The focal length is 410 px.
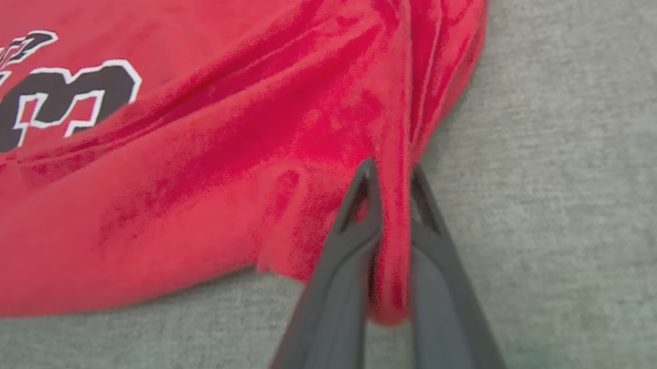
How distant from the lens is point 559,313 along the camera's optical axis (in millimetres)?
83

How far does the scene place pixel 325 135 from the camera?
122 millimetres

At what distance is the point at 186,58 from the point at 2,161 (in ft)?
0.280

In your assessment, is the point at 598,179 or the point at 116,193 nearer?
the point at 598,179

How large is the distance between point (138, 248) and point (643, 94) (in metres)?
0.147

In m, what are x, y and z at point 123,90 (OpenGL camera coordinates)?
(-0.080, 0.038, -0.171)

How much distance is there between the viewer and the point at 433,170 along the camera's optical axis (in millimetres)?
108

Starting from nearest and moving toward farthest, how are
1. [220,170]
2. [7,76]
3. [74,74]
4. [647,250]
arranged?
[647,250] < [220,170] < [74,74] < [7,76]

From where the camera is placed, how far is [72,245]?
0.139 metres

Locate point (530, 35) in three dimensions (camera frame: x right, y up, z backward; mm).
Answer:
(60, 45, -112)

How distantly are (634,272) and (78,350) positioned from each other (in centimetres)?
14.8

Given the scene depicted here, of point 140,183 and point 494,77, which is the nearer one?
point 494,77

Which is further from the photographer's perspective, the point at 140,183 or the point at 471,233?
the point at 140,183

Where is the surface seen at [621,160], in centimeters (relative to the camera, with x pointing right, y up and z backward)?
(7.0, 0.5, -8.9)

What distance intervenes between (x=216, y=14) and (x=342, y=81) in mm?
80

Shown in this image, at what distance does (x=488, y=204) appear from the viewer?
0.098 metres

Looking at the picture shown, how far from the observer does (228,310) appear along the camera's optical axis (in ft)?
0.382

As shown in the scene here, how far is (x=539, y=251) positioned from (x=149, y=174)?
4.41 inches

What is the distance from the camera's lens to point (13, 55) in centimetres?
22.4

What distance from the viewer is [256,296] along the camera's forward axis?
0.377 feet

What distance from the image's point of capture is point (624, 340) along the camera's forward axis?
7.7 cm

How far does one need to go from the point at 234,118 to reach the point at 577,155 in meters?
0.096

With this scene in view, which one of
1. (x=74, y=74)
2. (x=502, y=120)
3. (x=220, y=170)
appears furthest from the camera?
(x=74, y=74)
